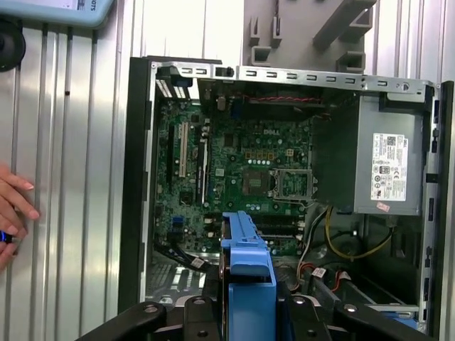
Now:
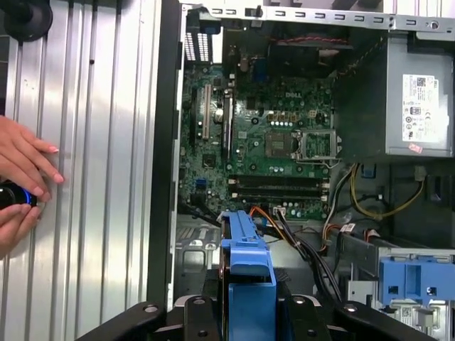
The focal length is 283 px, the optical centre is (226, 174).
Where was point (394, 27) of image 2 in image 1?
[365, 88]
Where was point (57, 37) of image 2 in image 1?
[31, 67]
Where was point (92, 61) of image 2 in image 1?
[67, 93]
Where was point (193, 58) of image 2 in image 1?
[169, 95]
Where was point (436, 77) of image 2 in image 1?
[406, 136]
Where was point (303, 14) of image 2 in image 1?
[275, 74]
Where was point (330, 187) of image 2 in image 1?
[306, 225]
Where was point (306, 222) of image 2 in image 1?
[281, 257]
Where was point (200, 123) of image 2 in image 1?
[176, 162]
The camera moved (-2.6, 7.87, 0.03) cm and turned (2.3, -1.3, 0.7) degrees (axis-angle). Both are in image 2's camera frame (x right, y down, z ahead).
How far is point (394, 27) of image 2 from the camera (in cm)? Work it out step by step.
Same point in image 1: (365, 88)
Lens distortion: small
Without the rotation = (365, 88) rotated by (-2.3, 1.3, -0.7) degrees = (370, 98)
Parallax in y = 98 - 27 = 71 px
Pixels from centre = 98 - 174 = -76 px
Depth = (focal length · move down - pixels from centre · move ahead) / parallax = (283 · 7.87 - (-76) · 0.03) / 71 = (2227.21 - (-2.28)) / 71 = 2229.49 / 71 = 31.4 cm
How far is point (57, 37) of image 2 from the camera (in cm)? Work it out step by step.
Same point in image 1: (31, 67)
Lens distortion: small
Without the rotation = (31, 67) rotated by (-2.3, 1.3, -0.7) degrees = (42, 84)
Parallax in y = 84 - 37 = 47 px
Pixels from centre = 84 - 174 = -90 px
Depth = (focal length · move down - pixels from centre · move ahead) / parallax = (283 · 7.87 - (-90) · 0.03) / 47 = (2227.21 - (-2.7)) / 47 = 2229.91 / 47 = 47.4 cm
